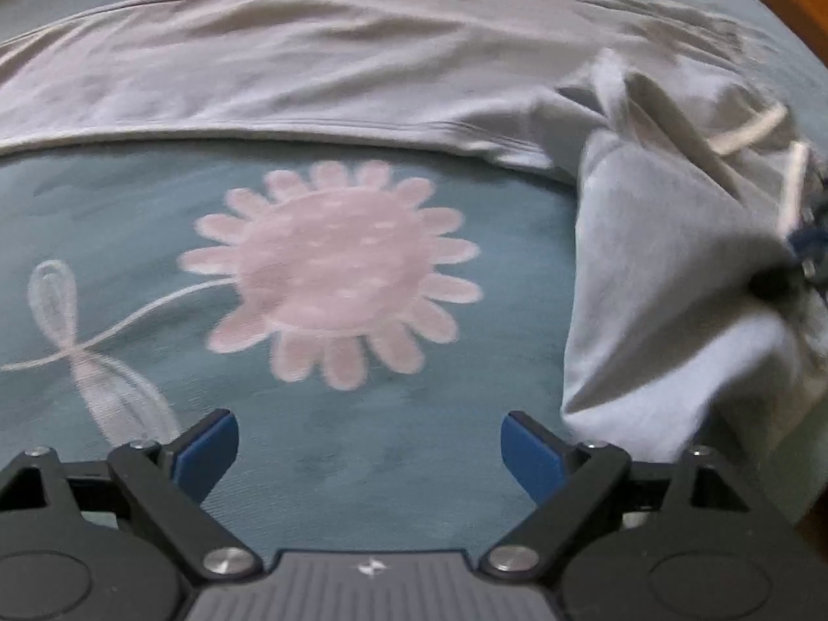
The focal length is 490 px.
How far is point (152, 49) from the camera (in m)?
0.310
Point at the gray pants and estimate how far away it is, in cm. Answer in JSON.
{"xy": [272, 58], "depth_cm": 30.7}
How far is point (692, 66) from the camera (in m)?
0.337
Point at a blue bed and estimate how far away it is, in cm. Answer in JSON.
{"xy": [18, 228], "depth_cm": 23.3}
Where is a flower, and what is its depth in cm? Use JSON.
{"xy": [330, 268], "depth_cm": 23.4}
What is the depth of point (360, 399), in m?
0.205
